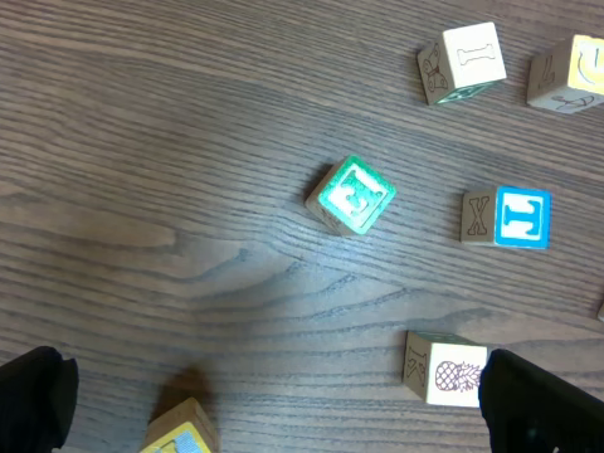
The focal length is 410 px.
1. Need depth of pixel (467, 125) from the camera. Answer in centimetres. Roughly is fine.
25 cm
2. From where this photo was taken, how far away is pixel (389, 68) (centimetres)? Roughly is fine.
25 cm
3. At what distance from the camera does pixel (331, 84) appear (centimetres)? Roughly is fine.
24 cm
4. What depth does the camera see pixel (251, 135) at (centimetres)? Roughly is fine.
23 cm
